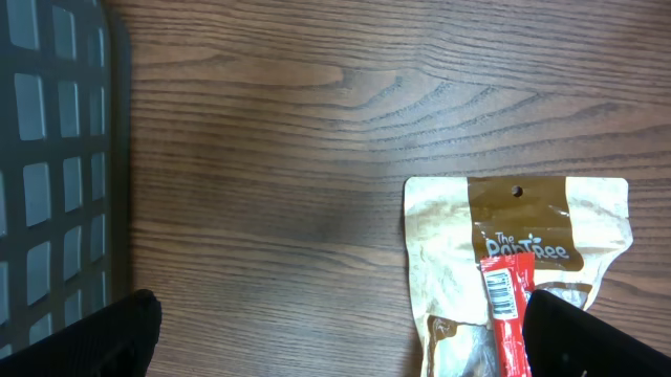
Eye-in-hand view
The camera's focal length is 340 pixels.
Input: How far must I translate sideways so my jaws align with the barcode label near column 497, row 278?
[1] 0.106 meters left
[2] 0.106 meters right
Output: 2
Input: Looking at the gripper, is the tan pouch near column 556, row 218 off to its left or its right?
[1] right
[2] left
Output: 1
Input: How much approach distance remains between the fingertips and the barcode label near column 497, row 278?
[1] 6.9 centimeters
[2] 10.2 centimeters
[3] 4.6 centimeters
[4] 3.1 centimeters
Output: 2
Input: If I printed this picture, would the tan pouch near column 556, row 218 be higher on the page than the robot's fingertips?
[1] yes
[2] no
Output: 1
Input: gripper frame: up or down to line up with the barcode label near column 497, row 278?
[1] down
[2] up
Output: 1
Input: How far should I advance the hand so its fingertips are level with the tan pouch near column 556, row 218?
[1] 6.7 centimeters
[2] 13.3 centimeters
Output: 2
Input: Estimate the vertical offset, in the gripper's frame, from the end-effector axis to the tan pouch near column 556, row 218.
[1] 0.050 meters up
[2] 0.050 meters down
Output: 2
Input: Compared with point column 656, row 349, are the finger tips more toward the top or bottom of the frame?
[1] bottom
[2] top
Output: 2
